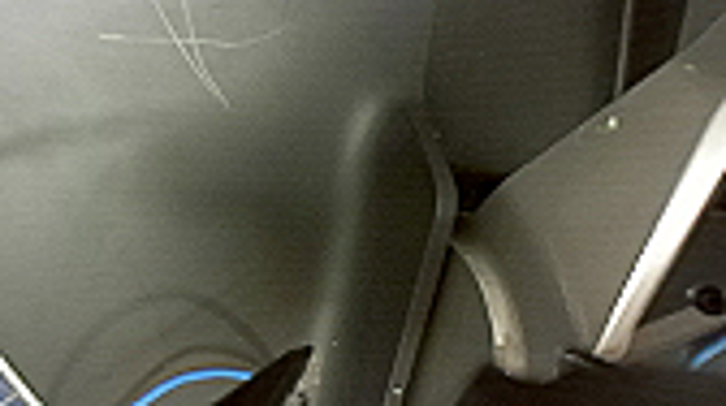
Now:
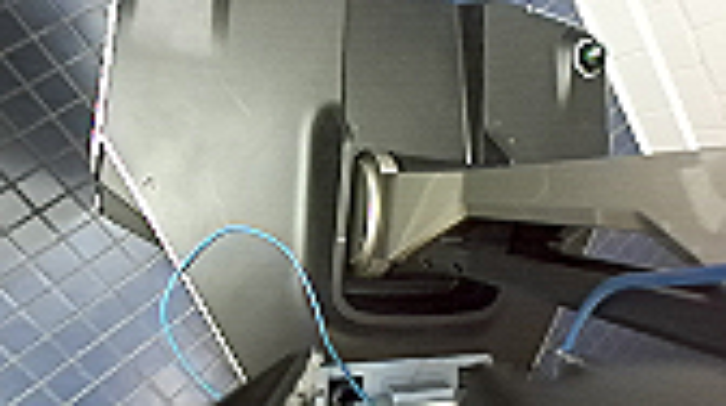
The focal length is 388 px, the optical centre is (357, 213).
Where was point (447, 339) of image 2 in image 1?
out of view
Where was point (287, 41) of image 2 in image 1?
out of view
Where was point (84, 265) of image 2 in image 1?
out of view
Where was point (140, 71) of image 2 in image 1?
out of view
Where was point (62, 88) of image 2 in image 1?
out of view
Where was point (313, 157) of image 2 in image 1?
[355, 205]
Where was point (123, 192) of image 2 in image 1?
out of view
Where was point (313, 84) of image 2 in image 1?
[371, 39]
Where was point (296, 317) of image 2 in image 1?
out of view
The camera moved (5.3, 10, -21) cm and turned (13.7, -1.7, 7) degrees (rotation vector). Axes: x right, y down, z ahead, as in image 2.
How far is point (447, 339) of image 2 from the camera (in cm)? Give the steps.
Match in image 1: out of view, so can't triangulate
Depth ≈ 44.1 cm
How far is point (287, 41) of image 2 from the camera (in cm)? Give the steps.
Match in image 1: out of view, so can't triangulate
Depth ≈ 41.2 cm
